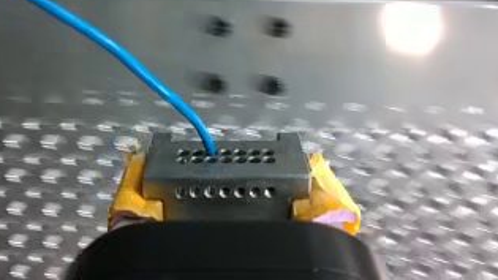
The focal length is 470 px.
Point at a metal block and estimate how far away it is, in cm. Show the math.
Location: (241, 184)
Endpoints: (144, 176), (309, 176)
Size in the image = 309 − 144 = 165 px
True size ≈ 4.0 cm
Depth = focal length × true size / size in the image = 470 × 4.0 / 165 = 11.4 cm
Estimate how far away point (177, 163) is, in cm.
12.1
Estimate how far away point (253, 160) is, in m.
0.122
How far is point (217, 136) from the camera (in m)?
0.257
